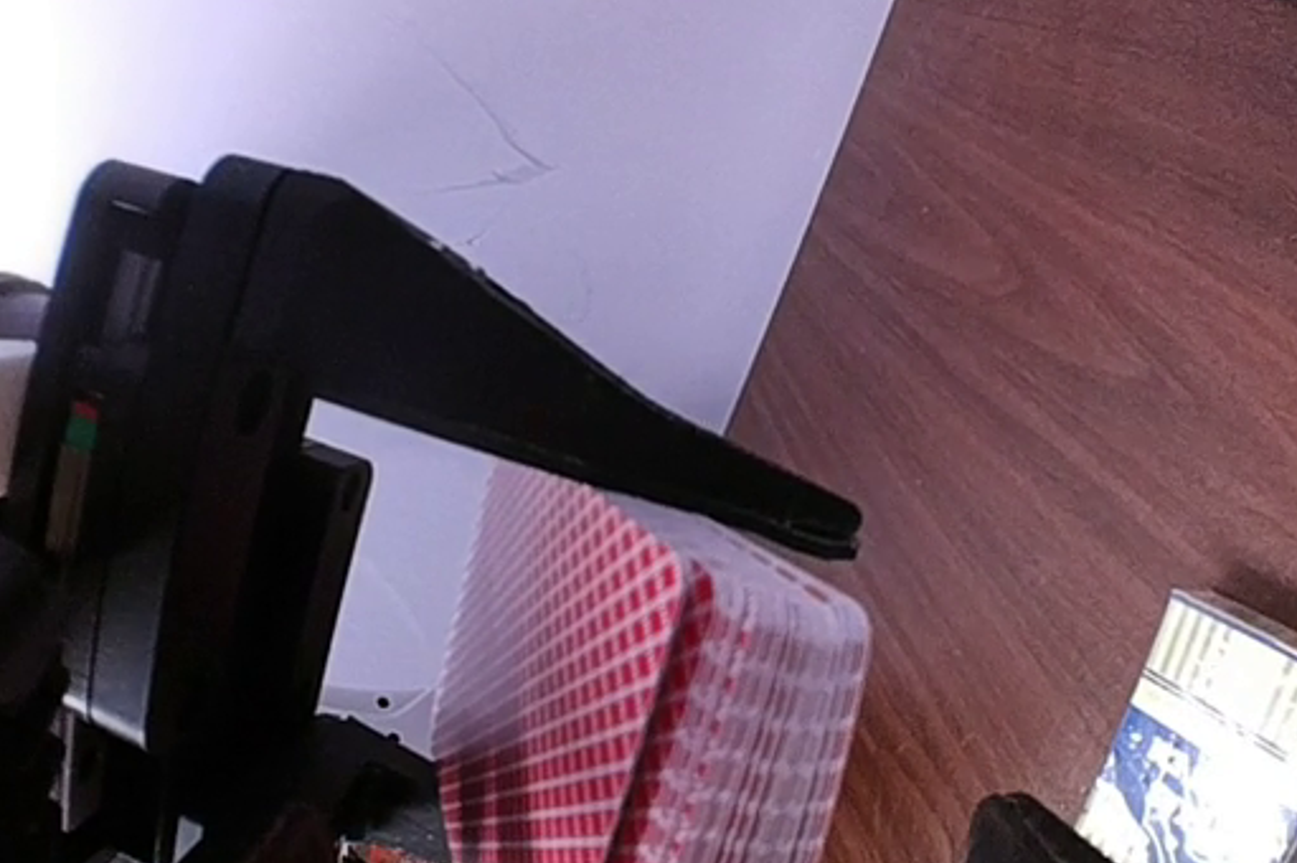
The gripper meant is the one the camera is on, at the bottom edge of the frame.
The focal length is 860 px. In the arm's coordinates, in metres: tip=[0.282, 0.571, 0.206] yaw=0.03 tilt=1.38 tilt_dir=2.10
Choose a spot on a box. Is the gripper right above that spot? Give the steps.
Box: pixel (1242, 739)
Going straight down, the gripper lands at: (651, 859)
Gap right in the picture ≈ -0.019 m (measured in the arm's xy plane; from this camera angle, the point appears right of the landing spot)
Gap up in the picture ≈ 0.017 m
Picture right, in the arm's axes = (cos(yaw), sin(yaw)) = (cos(0.03), sin(0.03)) = (1.000, 0.030)
Picture up, in the arm's axes = (-sin(yaw), cos(yaw)) = (-0.030, 1.000)
Move = gap right × picture right + gap up × picture up = -0.019 × (1.000, 0.030) + 0.017 × (-0.030, 1.000) = (-0.020, 0.016) m
Target = tip + move = (0.282, 0.571) + (-0.020, 0.016) = (0.262, 0.587) m
Distance to move = √((-0.020)² + 0.016²) = 0.026 m
Lined up (within 0.02 m)? 0.026 ≥ 0.02, so no
